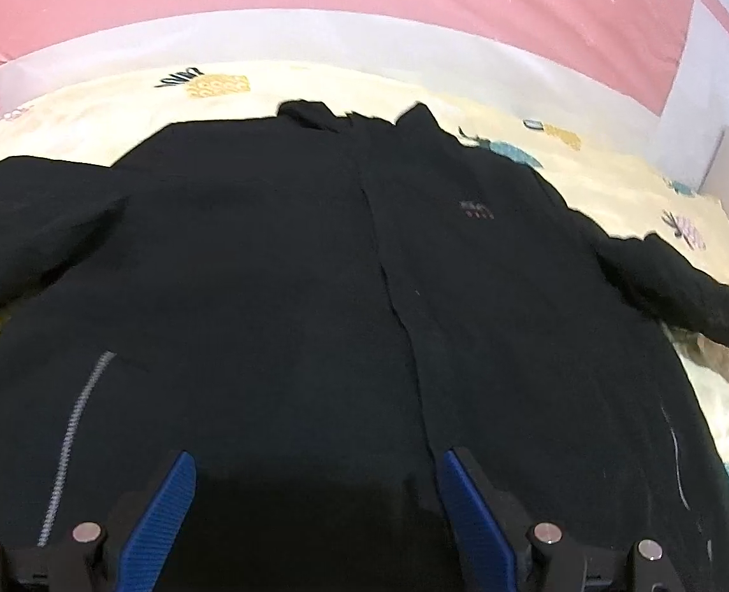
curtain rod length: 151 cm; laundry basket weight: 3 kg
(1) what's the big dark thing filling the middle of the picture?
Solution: it's a black jacket laid out flat.
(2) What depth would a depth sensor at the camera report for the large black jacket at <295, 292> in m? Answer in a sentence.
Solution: From the lens, the large black jacket at <295, 292> is about 0.224 metres away.
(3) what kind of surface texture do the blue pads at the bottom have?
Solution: fine ridges
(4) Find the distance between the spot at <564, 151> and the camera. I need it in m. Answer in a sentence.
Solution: Along the camera's viewing axis, the spot at <564, 151> is 0.722 metres out.
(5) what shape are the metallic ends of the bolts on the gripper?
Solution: round, like small discs
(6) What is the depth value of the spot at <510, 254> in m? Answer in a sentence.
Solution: The spot at <510, 254> is at a depth of 0.315 metres.
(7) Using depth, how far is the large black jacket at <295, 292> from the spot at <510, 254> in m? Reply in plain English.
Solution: Straight-line distance, the large black jacket at <295, 292> to the spot at <510, 254>: 0.190 metres.
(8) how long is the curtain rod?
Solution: the curtain rod is 151 cm long.
